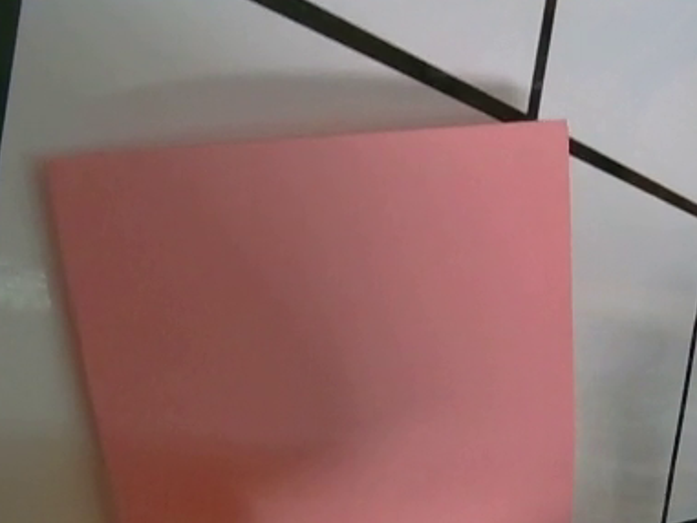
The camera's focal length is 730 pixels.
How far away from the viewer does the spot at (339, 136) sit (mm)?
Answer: 119 millimeters.
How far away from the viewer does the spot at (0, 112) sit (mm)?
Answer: 89 millimeters.
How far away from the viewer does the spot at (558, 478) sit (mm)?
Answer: 166 millimeters.
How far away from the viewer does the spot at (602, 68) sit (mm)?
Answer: 169 millimeters.
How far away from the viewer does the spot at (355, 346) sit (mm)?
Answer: 123 millimeters.
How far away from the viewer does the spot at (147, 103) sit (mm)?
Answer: 100 millimeters.
